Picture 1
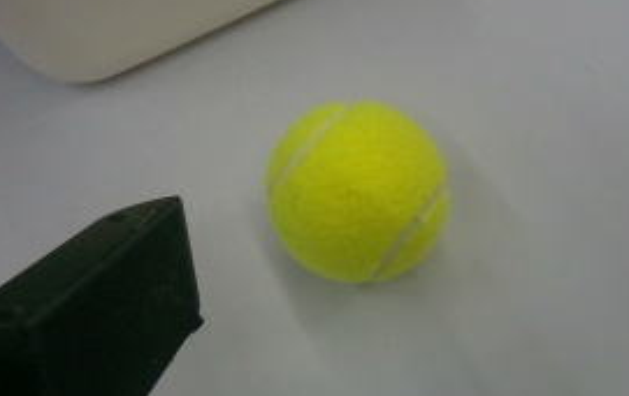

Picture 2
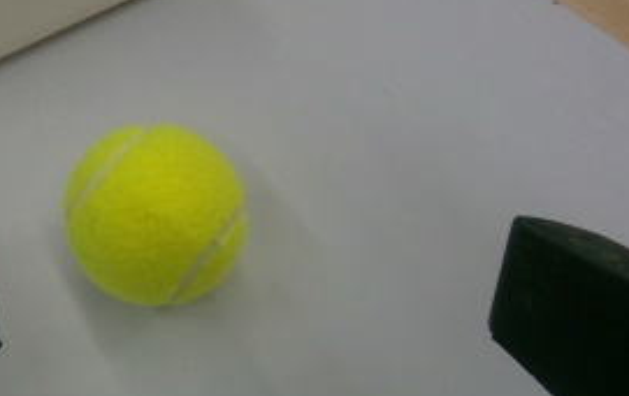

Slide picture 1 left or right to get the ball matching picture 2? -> left
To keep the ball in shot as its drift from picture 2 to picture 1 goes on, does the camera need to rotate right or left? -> right
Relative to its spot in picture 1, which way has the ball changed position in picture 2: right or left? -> left
